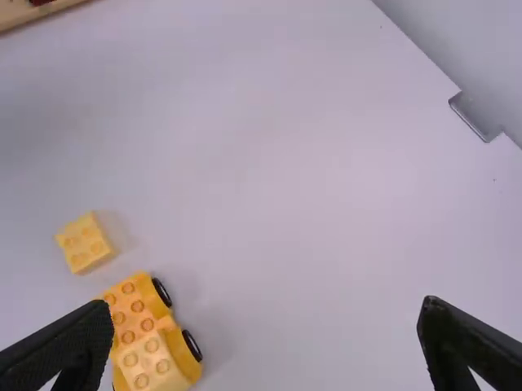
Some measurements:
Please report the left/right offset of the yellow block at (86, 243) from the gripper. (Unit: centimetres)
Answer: left by 14.5
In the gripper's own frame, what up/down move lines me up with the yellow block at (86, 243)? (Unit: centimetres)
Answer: down by 7.2
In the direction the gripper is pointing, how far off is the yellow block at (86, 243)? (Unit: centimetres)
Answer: 14.6
